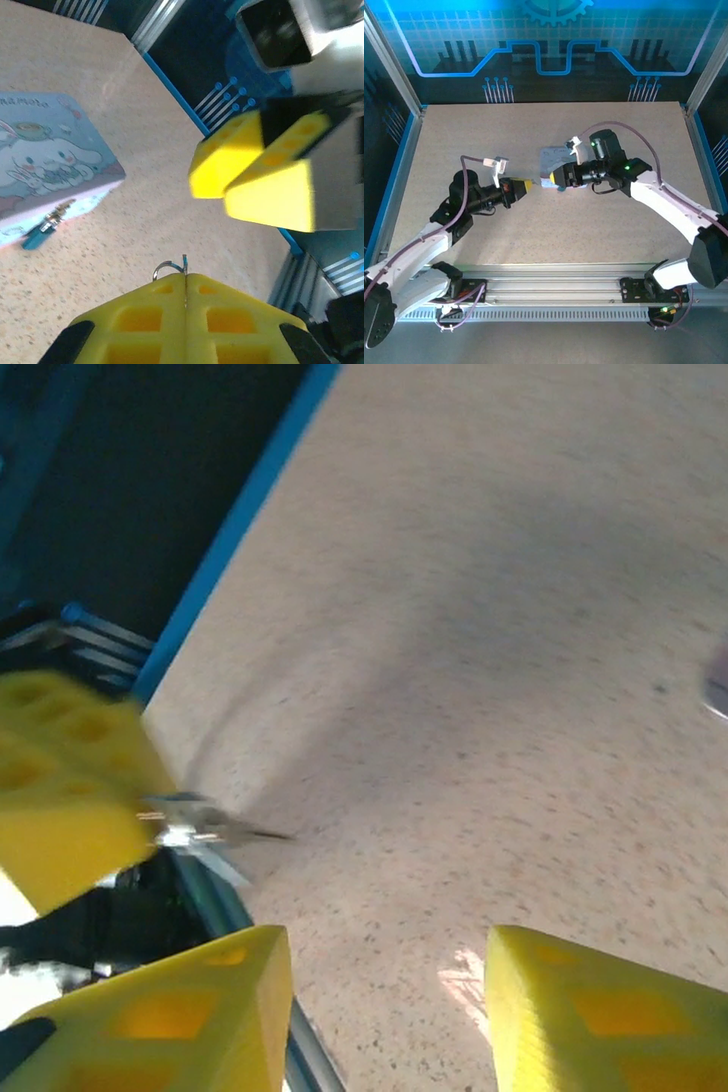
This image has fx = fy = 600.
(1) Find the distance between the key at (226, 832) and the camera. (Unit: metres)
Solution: 0.144
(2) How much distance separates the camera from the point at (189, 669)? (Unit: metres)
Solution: 0.611
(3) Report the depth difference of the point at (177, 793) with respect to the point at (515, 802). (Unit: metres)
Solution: -0.182
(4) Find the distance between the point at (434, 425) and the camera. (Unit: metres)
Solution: 0.460
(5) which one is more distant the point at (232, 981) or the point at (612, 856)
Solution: point at (612, 856)
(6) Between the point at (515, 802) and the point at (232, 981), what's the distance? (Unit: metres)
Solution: 0.268
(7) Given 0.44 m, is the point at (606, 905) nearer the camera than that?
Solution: yes
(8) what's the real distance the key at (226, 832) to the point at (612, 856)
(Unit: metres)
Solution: 0.205
